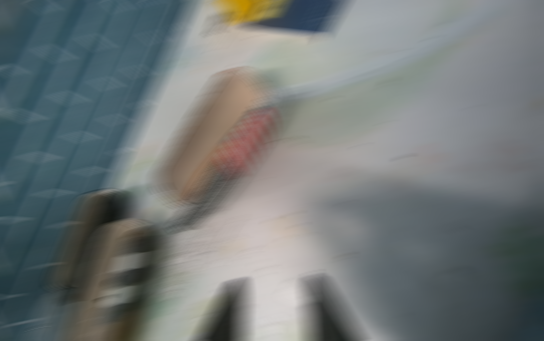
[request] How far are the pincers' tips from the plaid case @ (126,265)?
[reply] 0.212 m.
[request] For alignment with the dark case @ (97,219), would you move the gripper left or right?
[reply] My answer: left.
